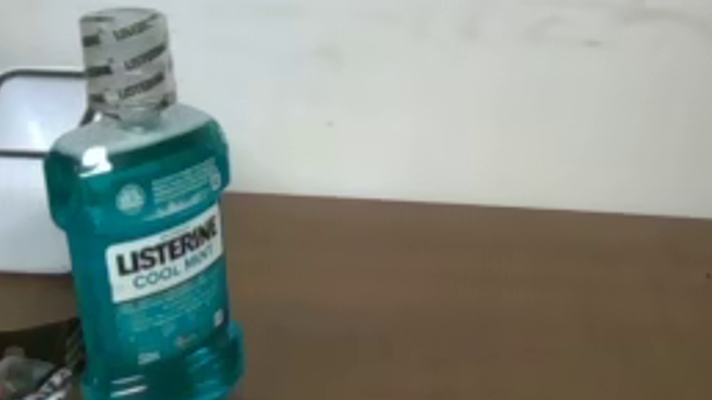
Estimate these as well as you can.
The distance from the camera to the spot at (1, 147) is 0.527 m.
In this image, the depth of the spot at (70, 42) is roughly 0.622 m.
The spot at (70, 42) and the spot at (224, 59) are 0.106 m apart.
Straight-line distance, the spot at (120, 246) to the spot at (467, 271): 0.250 m.
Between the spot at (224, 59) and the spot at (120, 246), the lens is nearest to the spot at (120, 246).
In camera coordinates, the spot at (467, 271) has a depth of 0.535 m.
